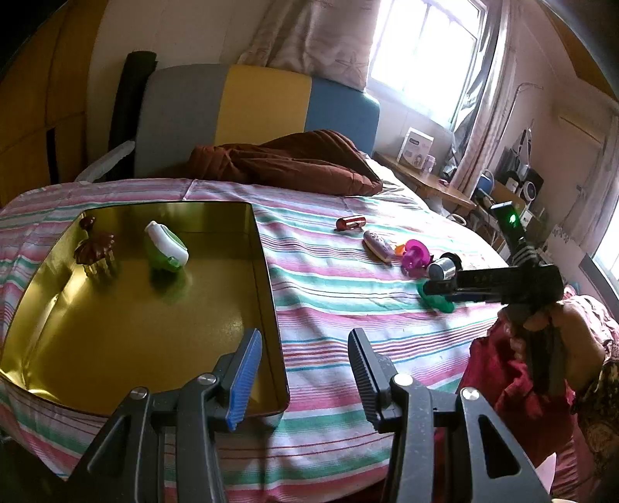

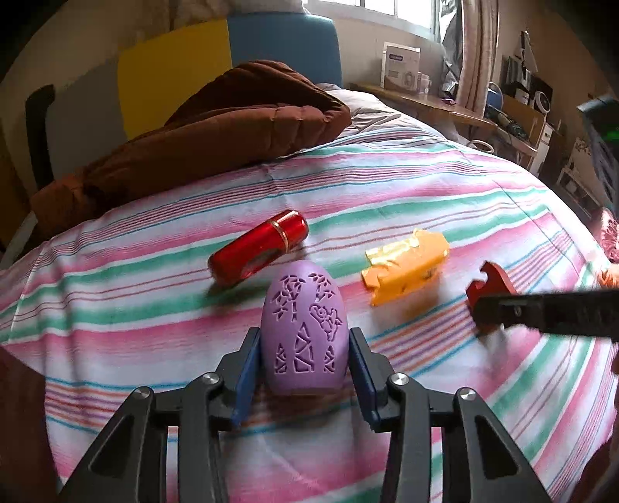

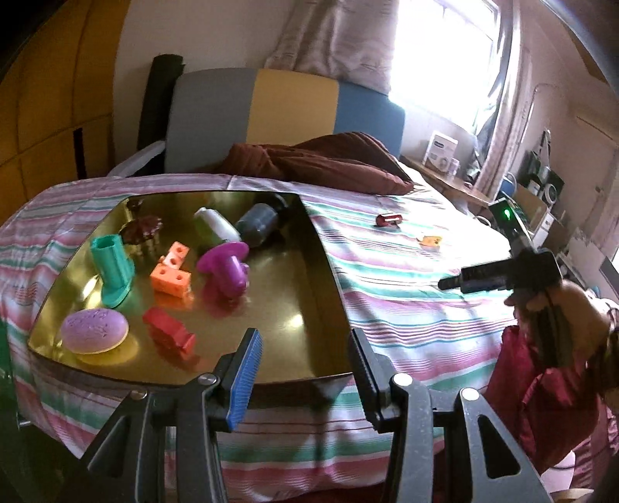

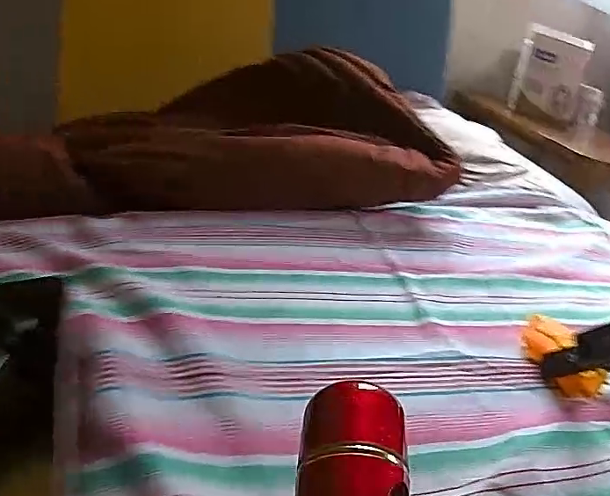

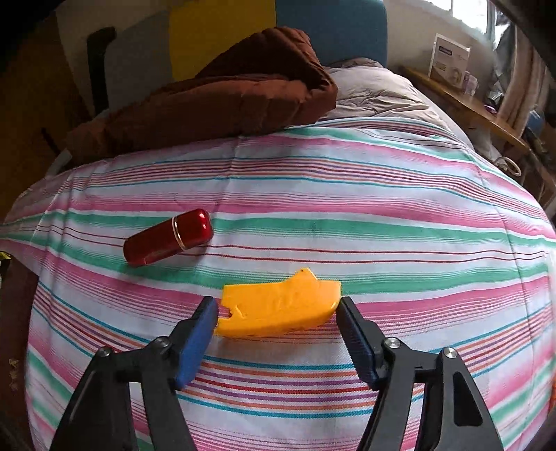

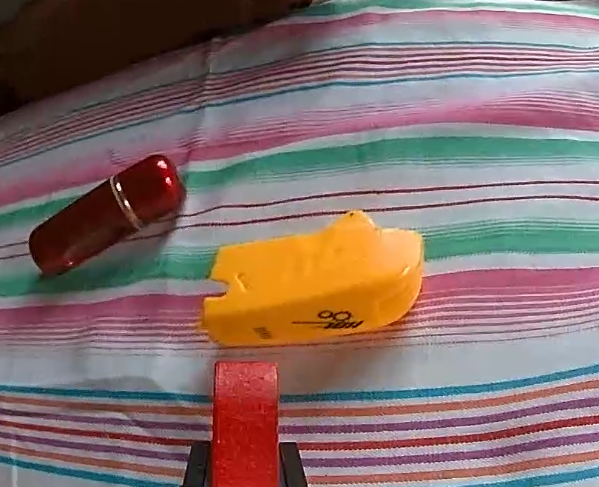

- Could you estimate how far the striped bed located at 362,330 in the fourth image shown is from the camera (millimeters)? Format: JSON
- {"value_mm": 354}
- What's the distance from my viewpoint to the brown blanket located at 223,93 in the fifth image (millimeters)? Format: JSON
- {"value_mm": 180}
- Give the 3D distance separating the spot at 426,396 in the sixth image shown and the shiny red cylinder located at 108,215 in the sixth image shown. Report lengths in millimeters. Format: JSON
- {"value_mm": 138}
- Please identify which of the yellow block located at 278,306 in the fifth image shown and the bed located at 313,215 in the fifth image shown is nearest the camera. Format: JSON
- {"value": "yellow block"}
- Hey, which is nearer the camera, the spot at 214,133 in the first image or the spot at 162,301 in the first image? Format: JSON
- {"value": "spot at 162,301 in the first image"}
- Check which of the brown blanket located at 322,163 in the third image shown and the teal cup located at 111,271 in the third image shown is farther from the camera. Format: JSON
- {"value": "brown blanket"}
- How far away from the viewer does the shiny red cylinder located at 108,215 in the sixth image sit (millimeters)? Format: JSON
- {"value_mm": 174}
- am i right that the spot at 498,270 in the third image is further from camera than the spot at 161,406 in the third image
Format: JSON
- {"value": true}
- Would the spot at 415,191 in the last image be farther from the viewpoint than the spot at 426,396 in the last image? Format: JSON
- {"value": true}
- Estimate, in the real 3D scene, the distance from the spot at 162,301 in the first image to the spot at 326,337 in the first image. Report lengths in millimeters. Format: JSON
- {"value_mm": 183}
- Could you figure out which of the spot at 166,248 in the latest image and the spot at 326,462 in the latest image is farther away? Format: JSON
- {"value": "spot at 166,248 in the latest image"}
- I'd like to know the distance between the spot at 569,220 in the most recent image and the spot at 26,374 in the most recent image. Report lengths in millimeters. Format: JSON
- {"value_mm": 224}
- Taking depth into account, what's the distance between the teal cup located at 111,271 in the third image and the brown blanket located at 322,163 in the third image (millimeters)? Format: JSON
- {"value_mm": 497}
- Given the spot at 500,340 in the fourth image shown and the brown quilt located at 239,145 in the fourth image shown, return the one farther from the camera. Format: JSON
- {"value": "brown quilt located at 239,145 in the fourth image shown"}
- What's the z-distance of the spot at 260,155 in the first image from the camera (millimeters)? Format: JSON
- {"value_mm": 536}
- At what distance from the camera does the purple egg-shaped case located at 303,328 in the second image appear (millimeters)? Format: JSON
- {"value_mm": 99}
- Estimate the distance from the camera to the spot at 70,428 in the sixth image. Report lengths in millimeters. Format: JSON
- {"value_mm": 142}
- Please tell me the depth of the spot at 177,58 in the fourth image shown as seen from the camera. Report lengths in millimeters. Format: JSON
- {"value_mm": 932}
